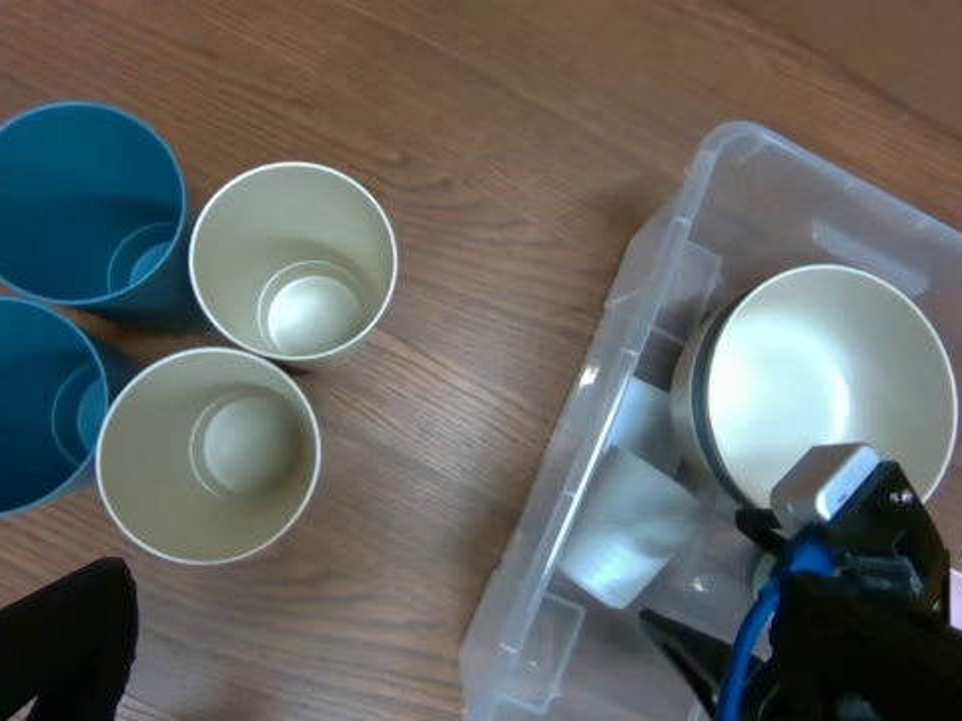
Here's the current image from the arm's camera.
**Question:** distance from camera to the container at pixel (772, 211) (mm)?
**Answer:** Its depth is about 420 mm.

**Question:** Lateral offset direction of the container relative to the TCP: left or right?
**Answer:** I'm going with right.

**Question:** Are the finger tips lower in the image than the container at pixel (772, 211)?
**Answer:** Yes.

